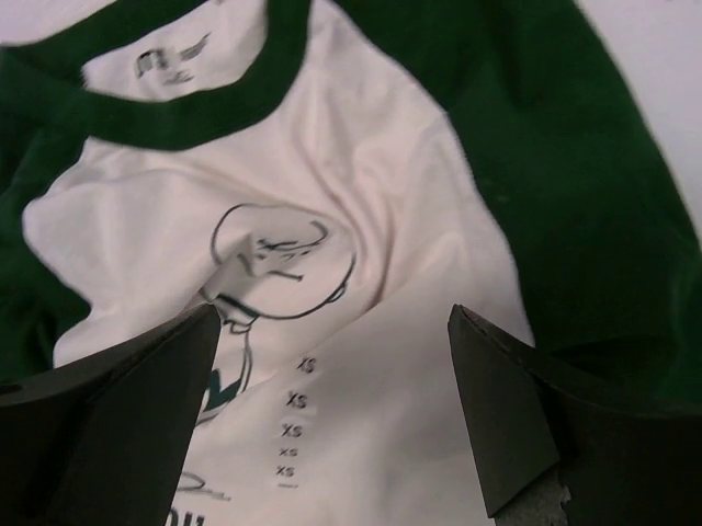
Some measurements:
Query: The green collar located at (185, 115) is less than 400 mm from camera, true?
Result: yes
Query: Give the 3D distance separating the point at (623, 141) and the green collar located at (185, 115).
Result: 216 mm
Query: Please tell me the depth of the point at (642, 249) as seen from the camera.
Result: 196 mm
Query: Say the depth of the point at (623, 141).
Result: 197 mm
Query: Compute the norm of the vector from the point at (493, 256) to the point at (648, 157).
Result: 83 mm
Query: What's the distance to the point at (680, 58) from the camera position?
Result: 192 mm
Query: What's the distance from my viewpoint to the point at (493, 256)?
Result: 211 mm
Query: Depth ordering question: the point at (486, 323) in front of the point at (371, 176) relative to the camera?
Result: yes
